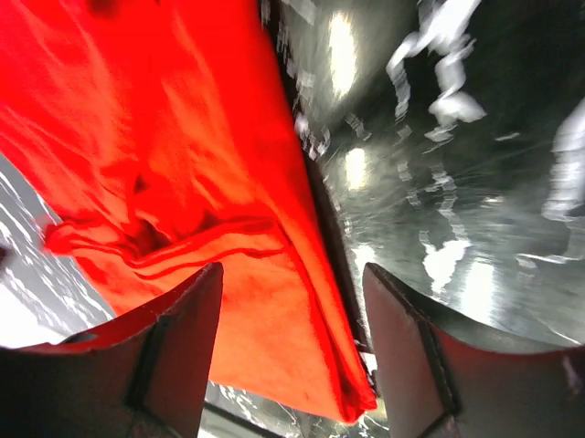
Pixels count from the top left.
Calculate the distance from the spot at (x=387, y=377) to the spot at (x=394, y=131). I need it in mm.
84 mm
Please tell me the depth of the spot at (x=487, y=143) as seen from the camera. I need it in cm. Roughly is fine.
12 cm
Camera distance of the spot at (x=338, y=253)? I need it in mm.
184 mm
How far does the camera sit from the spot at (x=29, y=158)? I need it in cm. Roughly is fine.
23 cm
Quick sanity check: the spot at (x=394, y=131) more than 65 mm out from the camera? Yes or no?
yes
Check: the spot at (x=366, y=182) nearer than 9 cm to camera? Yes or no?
no
